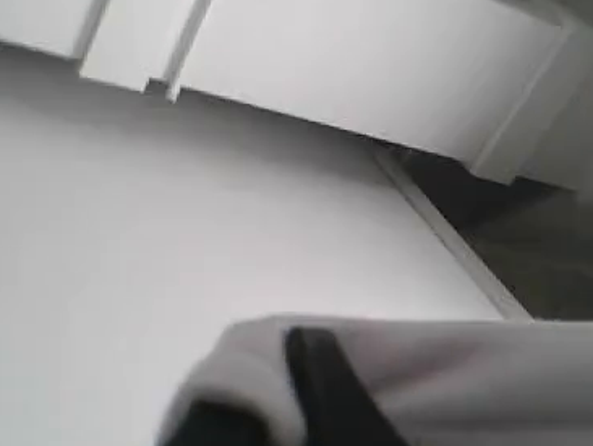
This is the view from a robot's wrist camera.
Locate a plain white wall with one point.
column 8, row 307
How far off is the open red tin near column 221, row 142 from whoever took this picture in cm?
Open red tin not found.
